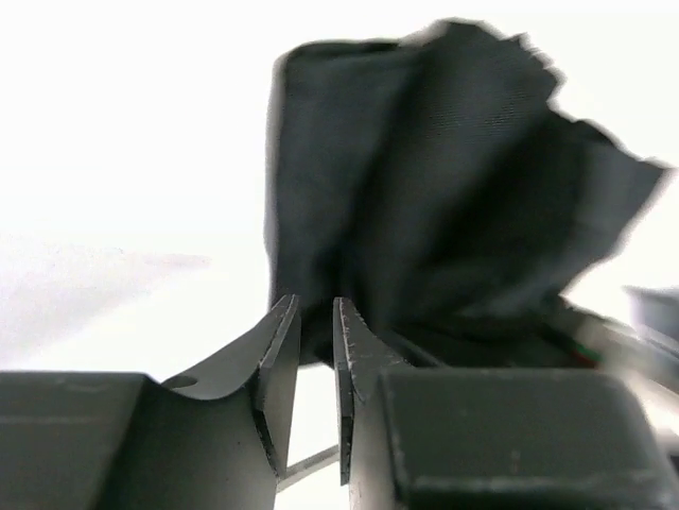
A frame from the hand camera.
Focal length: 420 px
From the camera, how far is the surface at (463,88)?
Depth: 18.2cm.

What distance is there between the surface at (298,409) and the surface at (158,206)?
The distance is about 20.6cm.

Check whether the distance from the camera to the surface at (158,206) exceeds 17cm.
no

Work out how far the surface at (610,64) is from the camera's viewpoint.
About 33.0cm.

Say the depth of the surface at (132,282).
14.8cm, roughly.

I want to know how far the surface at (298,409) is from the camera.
Maybe 29.8cm.

